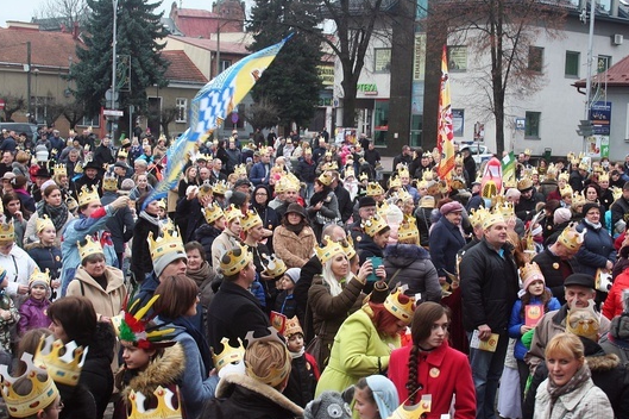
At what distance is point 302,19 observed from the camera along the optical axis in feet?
157

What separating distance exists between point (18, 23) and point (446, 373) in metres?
71.2

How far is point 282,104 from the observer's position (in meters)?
53.5

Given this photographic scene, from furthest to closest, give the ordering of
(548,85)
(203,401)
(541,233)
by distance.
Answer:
1. (548,85)
2. (541,233)
3. (203,401)

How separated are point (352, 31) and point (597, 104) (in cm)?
1752

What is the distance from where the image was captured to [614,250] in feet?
37.3

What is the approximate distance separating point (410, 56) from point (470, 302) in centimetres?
4828

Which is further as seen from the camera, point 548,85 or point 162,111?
point 162,111

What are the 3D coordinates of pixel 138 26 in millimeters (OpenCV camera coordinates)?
(-10052, -10430, 54551)

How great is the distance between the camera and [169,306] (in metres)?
5.57

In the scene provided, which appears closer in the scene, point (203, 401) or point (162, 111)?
point (203, 401)

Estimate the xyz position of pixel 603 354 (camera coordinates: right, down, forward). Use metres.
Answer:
(1.70, 0.85, 5.55)

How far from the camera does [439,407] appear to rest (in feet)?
18.2

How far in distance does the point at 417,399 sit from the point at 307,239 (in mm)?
4679

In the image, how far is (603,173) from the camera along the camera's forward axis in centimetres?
1947

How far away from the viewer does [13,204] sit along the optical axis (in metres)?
10.8

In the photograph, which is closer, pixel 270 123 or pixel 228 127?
pixel 270 123

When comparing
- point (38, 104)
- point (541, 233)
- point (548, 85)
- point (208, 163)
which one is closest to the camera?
point (541, 233)

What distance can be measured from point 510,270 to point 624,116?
35540 millimetres

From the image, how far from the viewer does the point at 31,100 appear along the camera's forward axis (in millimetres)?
61449

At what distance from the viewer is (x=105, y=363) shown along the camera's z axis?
5.60 m

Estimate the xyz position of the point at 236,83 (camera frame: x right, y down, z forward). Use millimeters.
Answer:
(-1019, -1630, 12379)

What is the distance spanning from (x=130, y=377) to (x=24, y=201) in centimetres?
863
